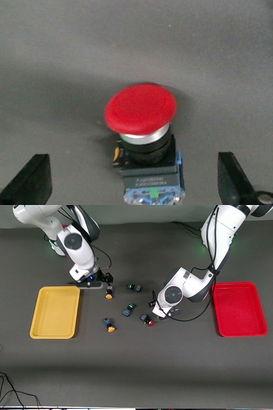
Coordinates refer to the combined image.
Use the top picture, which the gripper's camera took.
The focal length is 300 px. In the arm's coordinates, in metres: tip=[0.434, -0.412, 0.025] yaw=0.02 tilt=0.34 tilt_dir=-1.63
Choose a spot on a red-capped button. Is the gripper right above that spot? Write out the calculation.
Red-capped button: pixel (145, 148)
Spot straight below the gripper: (135, 171)
Offset right in the picture ≈ 0.005 m
Offset up in the picture ≈ 0.016 m
Picture right, in the arm's axes = (cos(yaw), sin(yaw)) = (cos(0.02), sin(0.02)) = (1.000, 0.020)
Picture up, in the arm's axes = (-sin(yaw), cos(yaw)) = (-0.020, 1.000)
Move = offset right × picture right + offset up × picture up = 0.005 × (1.000, 0.020) + 0.016 × (-0.020, 1.000) = (0.005, 0.016) m
New position = tip + move = (0.434, -0.412) + (0.005, 0.016) = (0.439, -0.396) m
Distance to move = √(0.005² + 0.016²) = 0.017 m
Lined up (within 0.02 m)? 0.017 < 0.02, so yes
